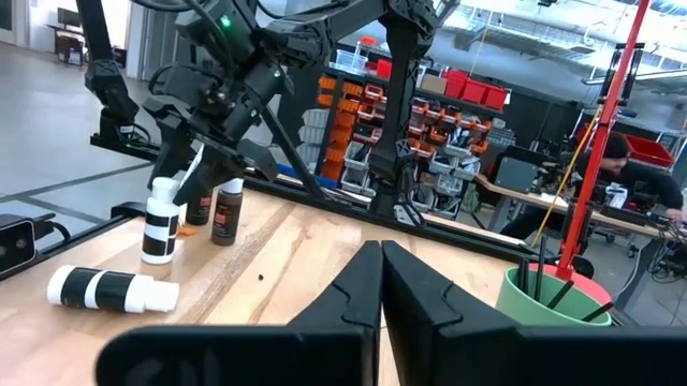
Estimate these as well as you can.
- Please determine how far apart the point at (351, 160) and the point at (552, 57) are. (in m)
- around 3.05 metres
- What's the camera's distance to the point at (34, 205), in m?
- around 1.92 metres
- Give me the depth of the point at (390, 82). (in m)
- around 0.63 metres
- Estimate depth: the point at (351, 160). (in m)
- around 2.27 metres
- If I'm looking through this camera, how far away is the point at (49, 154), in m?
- around 2.60 metres
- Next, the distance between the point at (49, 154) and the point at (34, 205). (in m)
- around 0.92 metres
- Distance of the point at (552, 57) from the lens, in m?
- around 3.84 metres
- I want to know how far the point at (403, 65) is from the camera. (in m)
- around 0.60 metres
